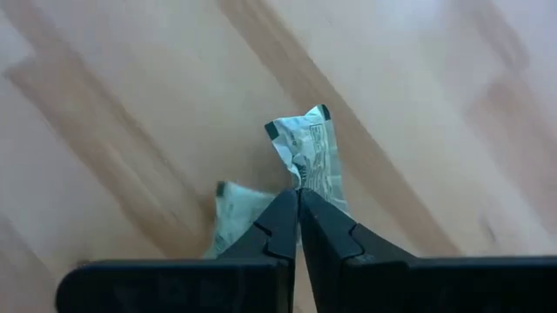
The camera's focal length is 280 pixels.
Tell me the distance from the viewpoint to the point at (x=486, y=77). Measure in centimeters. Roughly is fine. 14 cm.
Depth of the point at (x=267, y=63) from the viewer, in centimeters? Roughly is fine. 12 cm.
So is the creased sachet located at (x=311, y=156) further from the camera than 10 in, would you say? No.
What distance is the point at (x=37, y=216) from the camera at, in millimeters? 102 mm.
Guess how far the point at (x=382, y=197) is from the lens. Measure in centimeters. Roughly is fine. 13 cm.
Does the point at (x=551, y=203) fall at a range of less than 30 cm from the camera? Yes.
